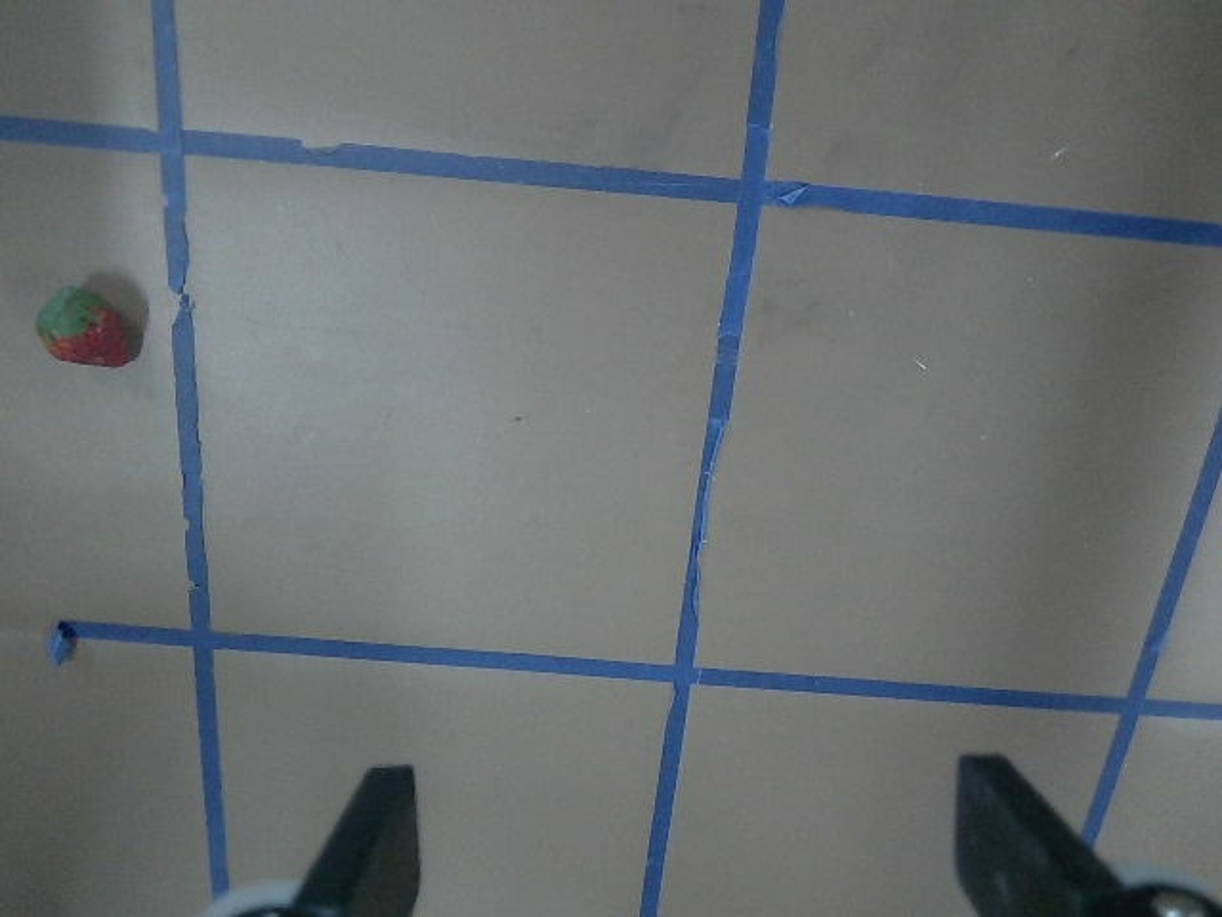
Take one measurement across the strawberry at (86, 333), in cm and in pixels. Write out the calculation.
True size ≈ 2.8 cm
Edge pixels: (62, 358), (110, 310)
Size in the image = sqrt((110 - 62)^2 + (358 - 310)^2) = 68 px
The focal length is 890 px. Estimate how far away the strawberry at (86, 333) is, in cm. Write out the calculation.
Distance from the camera = focal length * true size / size in the image = 890 * 2.8 / 68 = 36.6 cm
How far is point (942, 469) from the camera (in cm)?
41.6
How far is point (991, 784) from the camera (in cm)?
13.3
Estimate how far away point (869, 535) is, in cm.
42.6
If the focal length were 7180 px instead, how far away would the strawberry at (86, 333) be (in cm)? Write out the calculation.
Distance from the camera = focal length * true size / size in the image = 7180 * 2.8 / 68 = 295.6 cm
